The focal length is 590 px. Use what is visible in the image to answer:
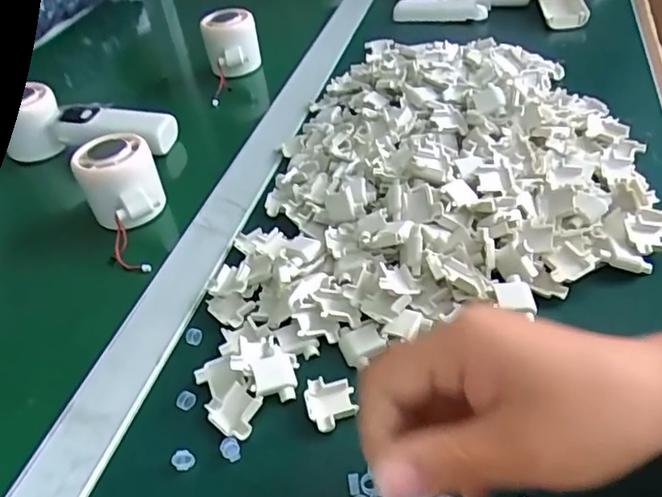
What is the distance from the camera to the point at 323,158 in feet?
1.507

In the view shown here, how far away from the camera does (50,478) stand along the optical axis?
294 mm

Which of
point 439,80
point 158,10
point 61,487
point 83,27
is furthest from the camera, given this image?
point 158,10

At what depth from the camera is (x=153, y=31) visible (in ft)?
3.593

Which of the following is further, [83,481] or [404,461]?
[83,481]

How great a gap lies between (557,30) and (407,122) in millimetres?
279

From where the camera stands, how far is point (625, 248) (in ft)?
1.167

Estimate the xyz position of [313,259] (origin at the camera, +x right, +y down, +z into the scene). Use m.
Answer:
(-0.011, 0.007, 0.371)

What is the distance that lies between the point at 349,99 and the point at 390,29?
0.659 feet

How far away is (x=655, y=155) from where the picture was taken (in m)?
0.436

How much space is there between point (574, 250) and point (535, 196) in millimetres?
50

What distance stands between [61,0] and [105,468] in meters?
0.718

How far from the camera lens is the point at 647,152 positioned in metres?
0.438

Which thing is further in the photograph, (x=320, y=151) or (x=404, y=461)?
(x=320, y=151)

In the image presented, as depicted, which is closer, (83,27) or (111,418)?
(111,418)

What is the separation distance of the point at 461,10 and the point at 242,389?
52.8 cm

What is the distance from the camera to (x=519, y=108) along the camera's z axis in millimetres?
439

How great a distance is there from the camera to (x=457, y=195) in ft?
1.255

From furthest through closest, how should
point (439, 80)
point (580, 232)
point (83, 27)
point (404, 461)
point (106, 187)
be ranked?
point (83, 27) → point (439, 80) → point (106, 187) → point (580, 232) → point (404, 461)

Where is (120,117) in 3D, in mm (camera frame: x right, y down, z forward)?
(-188, -117, 531)

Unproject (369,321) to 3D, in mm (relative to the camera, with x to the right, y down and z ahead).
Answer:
(22, 41, 336)

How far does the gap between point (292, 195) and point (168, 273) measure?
0.105 meters

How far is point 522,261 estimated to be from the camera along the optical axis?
344 mm
